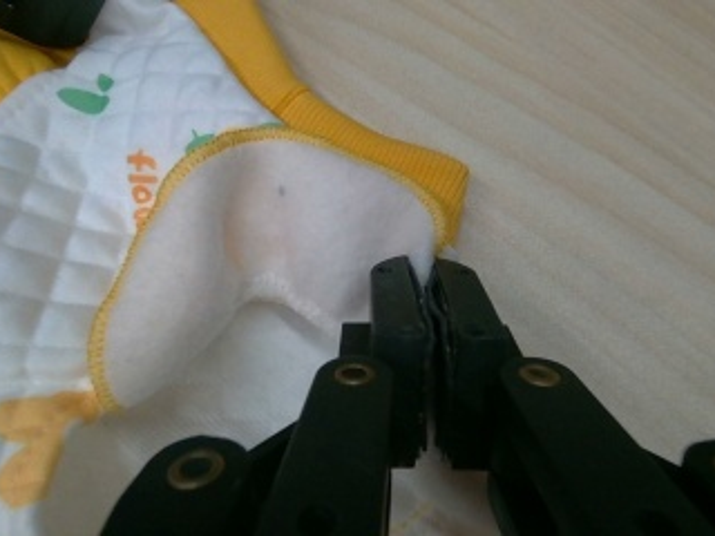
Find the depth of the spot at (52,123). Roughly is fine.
4 inches.
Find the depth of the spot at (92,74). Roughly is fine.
4 inches.
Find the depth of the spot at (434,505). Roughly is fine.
4 inches.
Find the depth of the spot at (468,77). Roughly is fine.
6 inches.
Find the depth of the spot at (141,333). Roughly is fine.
3 inches.
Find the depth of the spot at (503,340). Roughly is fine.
3 inches.
